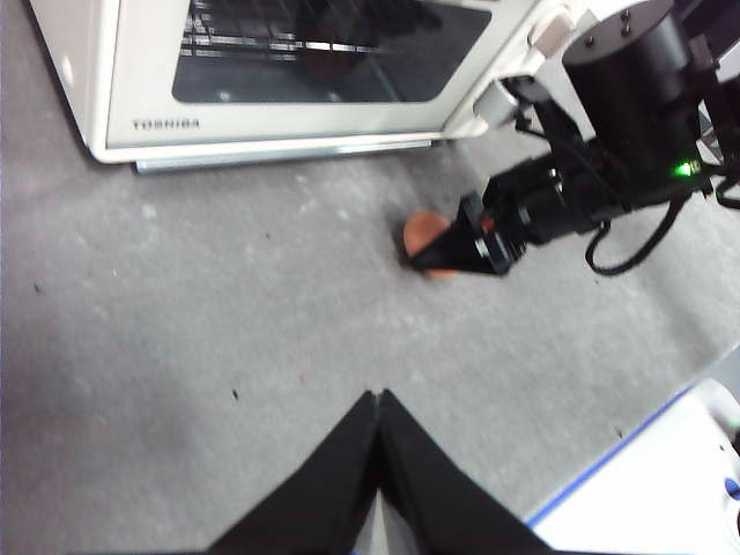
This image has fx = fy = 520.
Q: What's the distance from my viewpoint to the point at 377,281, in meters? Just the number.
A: 0.415
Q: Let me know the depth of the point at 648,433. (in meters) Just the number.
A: 0.463
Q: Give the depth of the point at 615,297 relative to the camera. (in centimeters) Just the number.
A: 55.1
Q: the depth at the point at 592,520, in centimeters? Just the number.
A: 38.7
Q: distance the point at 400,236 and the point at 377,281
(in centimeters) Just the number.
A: 5.8
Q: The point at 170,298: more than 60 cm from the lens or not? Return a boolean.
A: False
